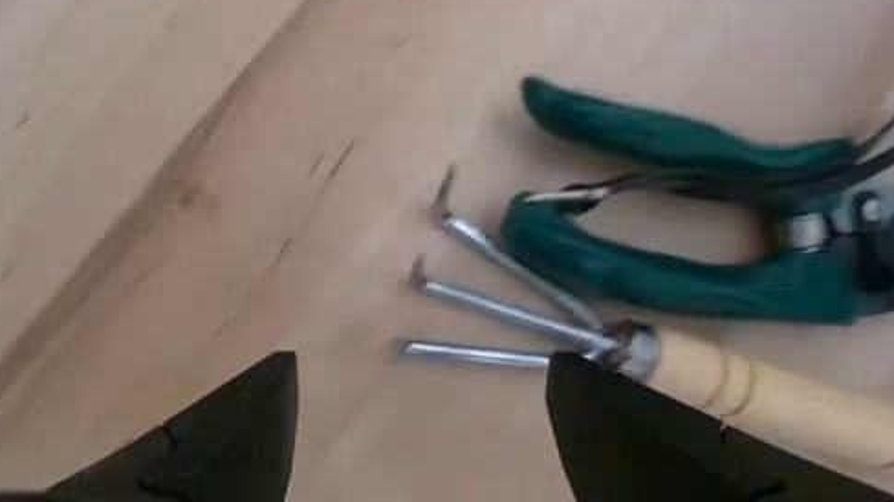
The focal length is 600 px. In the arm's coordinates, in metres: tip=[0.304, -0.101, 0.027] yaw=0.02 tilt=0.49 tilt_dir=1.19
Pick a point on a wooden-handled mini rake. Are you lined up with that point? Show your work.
Wooden-handled mini rake: pixel (587, 328)
Where the gripper would land: (384, 373)
Offset right in the image ≈ 0.053 m
Offset up in the image ≈ 0.011 m
Image right, in the arm's axes = (cos(yaw), sin(yaw)) = (cos(0.02), sin(0.02)) = (1.000, 0.020)
Image up, in the arm's axes = (-sin(yaw), cos(yaw)) = (-0.020, 1.000)
Move = offset right * image right + offset up * image up = 0.053 * (1.000, 0.020) + 0.011 * (-0.020, 1.000) = (0.053, 0.012) m
New position = tip + move = (0.304, -0.101) + (0.053, 0.012) = (0.357, -0.089) m
Distance to move = sqrt(0.053^2 + 0.012^2) = 0.054 m
Lined up (within 0.02 m)? 0.054 >= 0.02, so no
